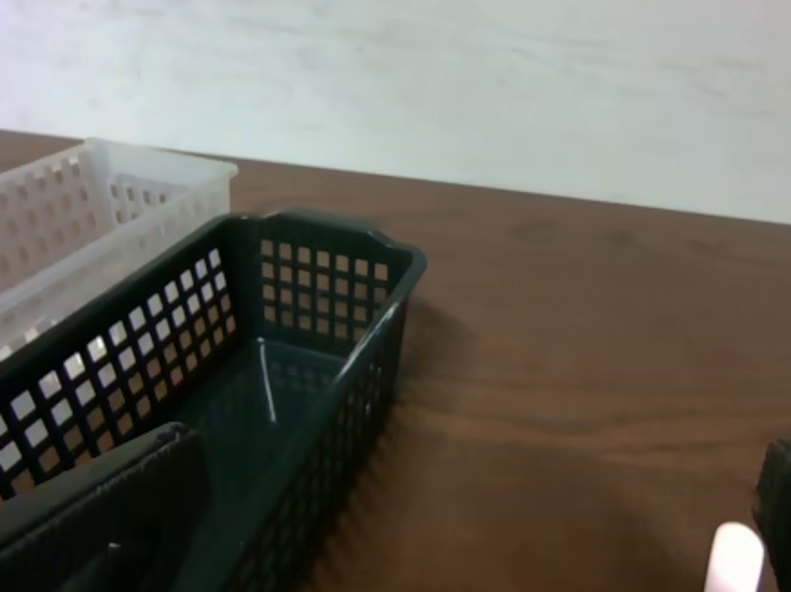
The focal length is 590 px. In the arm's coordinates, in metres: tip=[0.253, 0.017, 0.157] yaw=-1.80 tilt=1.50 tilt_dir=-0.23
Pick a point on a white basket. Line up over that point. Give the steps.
White basket: at (33, 229)
Spot straight below the gripper: below the image
Gap right in the image ~ -0.279 m
Gap up in the image ~ 0.263 m
Image right, in the arm's axes = (cos(yaw), sin(yaw)) = (cos(-1.80), sin(-1.80)) = (-0.227, -0.974)
Image up, in the arm's axes = (-sin(yaw), cos(yaw)) = (0.974, -0.227)
Move = gap right * image right + gap up * image up = -0.279 * (-0.227, -0.974) + 0.263 * (0.974, -0.227) = (0.319, 0.212) m
Target = tip + move = (0.253, 0.017) + (0.319, 0.212) = (0.572, 0.229) m
Distance to move = sqrt(0.319**2 + 0.212**2) = 0.383 m
Lined up to begin with (within 0.02 m)? 0.383 >= 0.02, so no
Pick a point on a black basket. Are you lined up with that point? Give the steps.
Black basket: at (268, 357)
Spot straight below the gripper: below the image
Gap right in the image ~ -0.125 m
Gap up in the image ~ 0.220 m
Image right, in the arm's axes = (cos(yaw), sin(yaw)) = (cos(-1.80), sin(-1.80)) = (-0.227, -0.974)
Image up, in the arm's axes = (-sin(yaw), cos(yaw)) = (0.974, -0.227)
Move = gap right * image right + gap up * image up = -0.125 * (-0.227, -0.974) + 0.220 * (0.974, -0.227) = (0.243, 0.072) m
Target = tip + move = (0.253, 0.017) + (0.243, 0.072) = (0.496, 0.089) m
Distance to move = sqrt(0.243**2 + 0.072**2) = 0.253 m
Lined up (within 0.02 m)? 0.253 >= 0.02, so no
